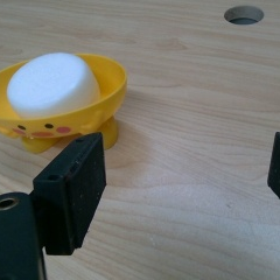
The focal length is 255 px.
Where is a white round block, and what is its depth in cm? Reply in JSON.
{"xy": [51, 84], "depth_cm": 18.2}
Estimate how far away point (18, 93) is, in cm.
18.1
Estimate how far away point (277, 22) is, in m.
0.308
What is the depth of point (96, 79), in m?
0.201
